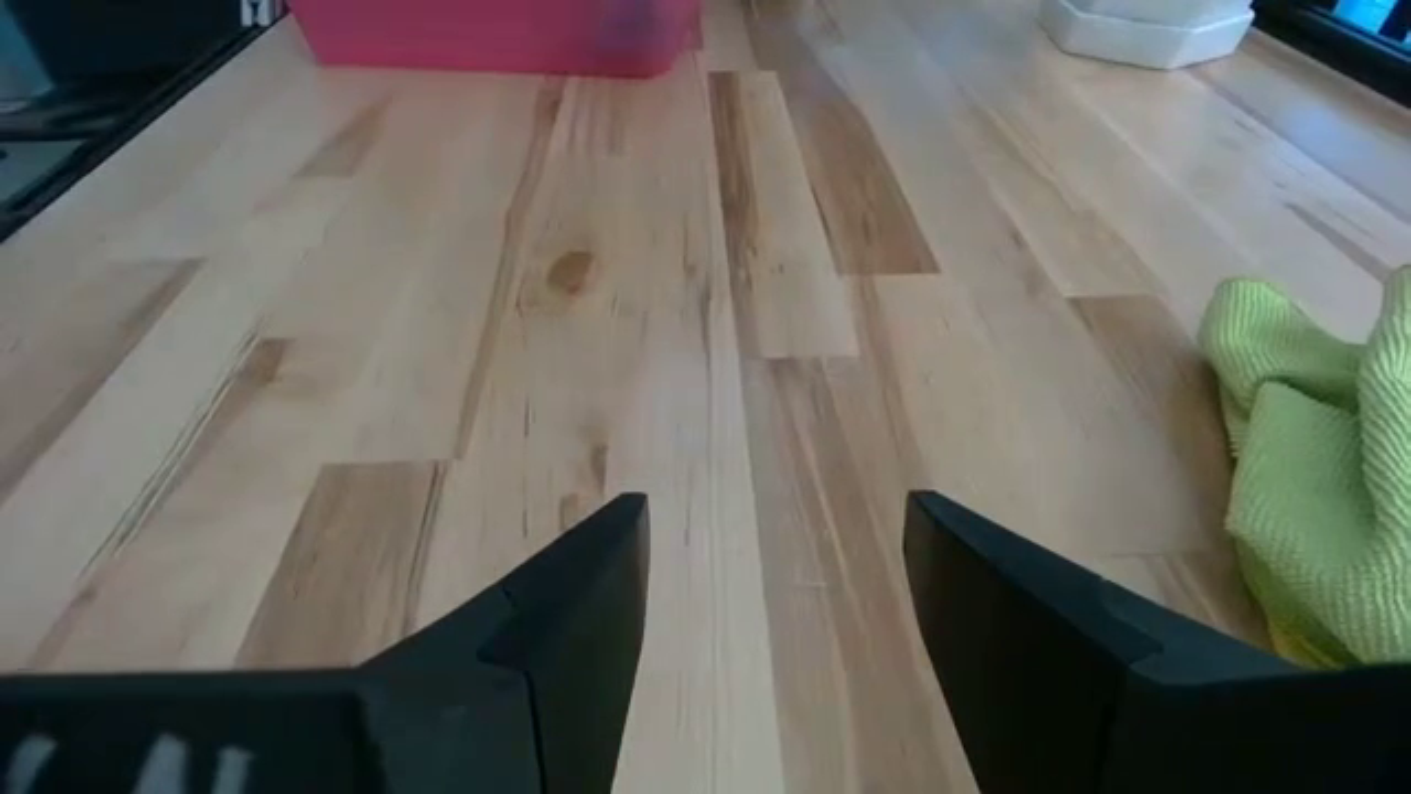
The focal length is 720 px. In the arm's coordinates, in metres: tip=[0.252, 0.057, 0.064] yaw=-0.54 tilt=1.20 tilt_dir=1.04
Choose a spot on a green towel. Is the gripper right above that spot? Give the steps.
Green towel: pixel (1315, 389)
Spot straight below the gripper: (765, 735)
Error right in the picture ≈ 0.165 m
Error up in the picture ≈ 0.088 m
Picture right, in the arm's axes = (cos(yaw), sin(yaw)) = (cos(-0.54), sin(-0.54)) = (0.858, -0.514)
Picture up, in the arm's axes = (-sin(yaw), cos(yaw)) = (0.514, 0.858)
Move = error right × picture right + error up × picture up = 0.165 × (0.858, -0.514) + 0.088 × (0.514, 0.858) = (0.187, -0.009) m
New position = tip + move = (0.252, 0.057) + (0.187, -0.009) = (0.439, 0.048) m
Distance to move = √(0.187² + (-0.009)²) = 0.187 m
Lined up (within 0.02 m)? 0.187 ≥ 0.02, so no
